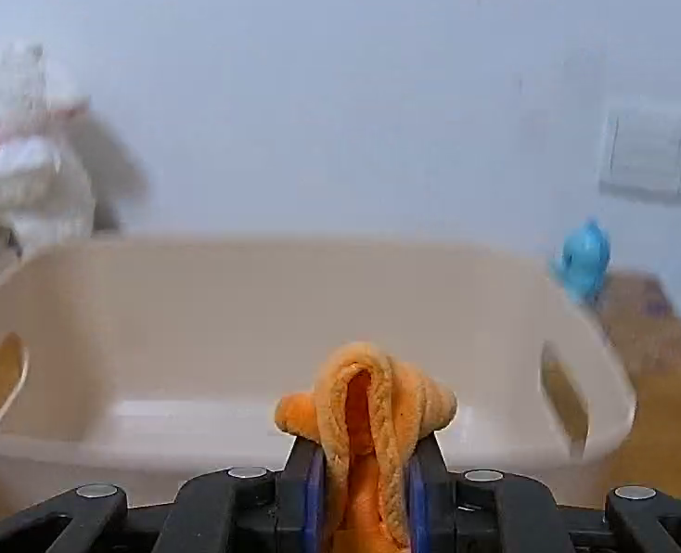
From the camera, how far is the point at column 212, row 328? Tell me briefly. I'd say 41.7 cm.
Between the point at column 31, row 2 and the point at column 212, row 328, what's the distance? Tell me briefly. ~45.5 cm
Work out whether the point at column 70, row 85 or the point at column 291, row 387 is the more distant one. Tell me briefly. The point at column 70, row 85 is farther.
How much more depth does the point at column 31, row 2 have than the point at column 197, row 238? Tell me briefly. by 23.5 cm
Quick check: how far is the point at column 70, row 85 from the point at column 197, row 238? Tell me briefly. roughly 29.1 cm
